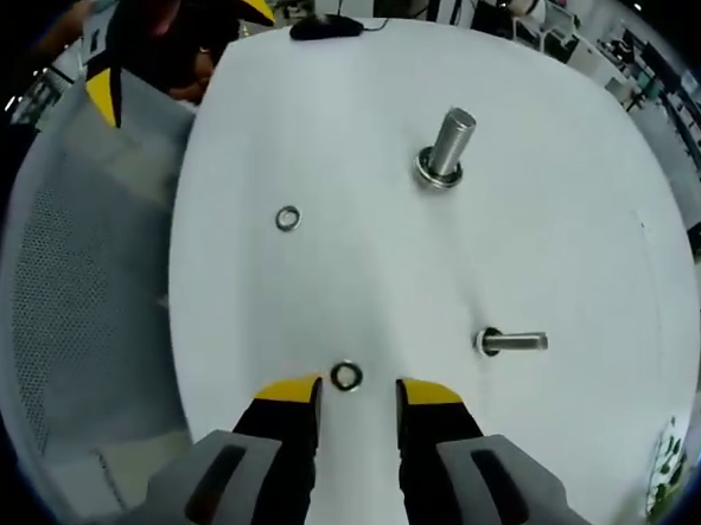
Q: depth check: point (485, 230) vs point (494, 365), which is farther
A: Point (485, 230)
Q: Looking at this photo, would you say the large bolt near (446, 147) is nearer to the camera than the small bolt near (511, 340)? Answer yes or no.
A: No
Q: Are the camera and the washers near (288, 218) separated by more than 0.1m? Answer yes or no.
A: Yes
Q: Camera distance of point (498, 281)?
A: 0.155m
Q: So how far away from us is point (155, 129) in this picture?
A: 0.180m
